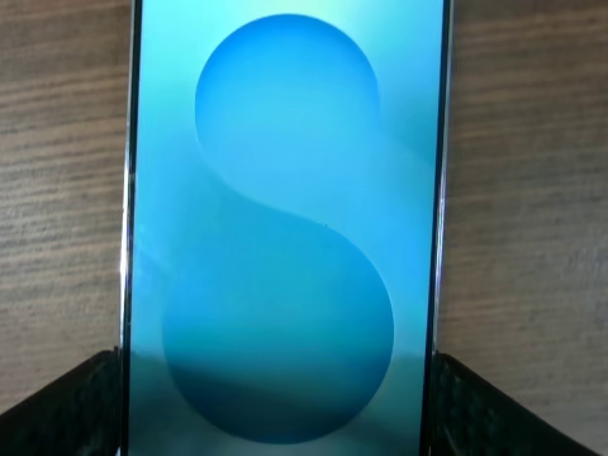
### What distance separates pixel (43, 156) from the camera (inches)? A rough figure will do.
It's roughly 4in from the lens.

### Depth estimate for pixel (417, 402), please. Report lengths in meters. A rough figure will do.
Roughly 0.09m from the viewpoint.

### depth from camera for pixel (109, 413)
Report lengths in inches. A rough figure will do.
Maybe 3in.

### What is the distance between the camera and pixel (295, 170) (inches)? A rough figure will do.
3in or so.

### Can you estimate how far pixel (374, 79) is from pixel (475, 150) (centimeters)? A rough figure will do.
3cm or so.

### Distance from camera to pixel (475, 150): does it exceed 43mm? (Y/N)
Y

